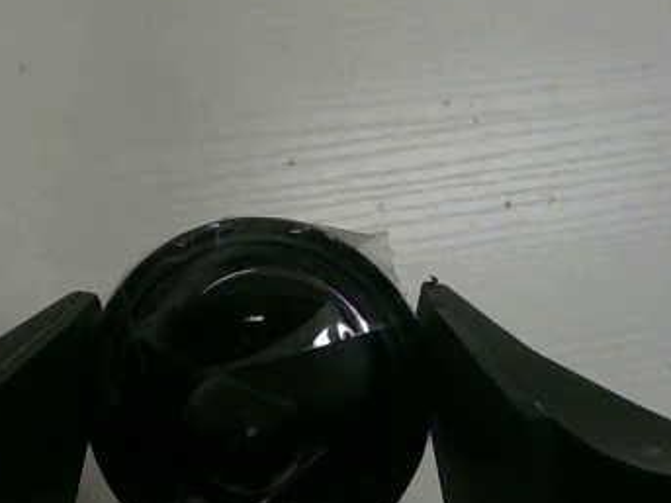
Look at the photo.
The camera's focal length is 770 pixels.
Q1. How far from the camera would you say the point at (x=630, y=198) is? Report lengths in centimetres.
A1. 24.9 cm

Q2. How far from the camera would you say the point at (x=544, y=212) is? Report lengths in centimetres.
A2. 24.8 cm

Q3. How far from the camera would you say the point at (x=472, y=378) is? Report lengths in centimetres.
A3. 10.6 cm

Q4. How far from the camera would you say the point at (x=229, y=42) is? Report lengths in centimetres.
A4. 24.6 cm

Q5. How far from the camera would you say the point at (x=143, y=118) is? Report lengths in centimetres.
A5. 24.4 cm

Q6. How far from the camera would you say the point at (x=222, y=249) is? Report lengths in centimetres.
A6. 13.1 cm

